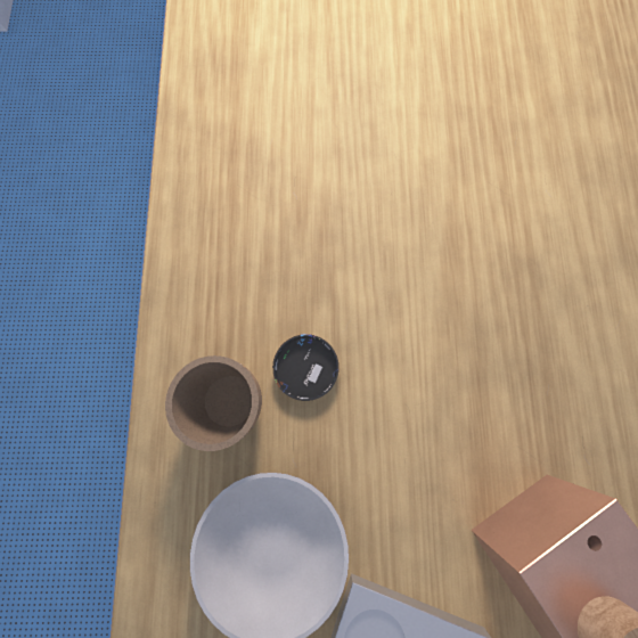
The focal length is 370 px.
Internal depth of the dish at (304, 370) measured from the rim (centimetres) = 1.0
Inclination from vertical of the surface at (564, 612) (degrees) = 90
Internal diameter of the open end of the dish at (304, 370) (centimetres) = 5.3
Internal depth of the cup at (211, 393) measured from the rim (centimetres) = 5.2
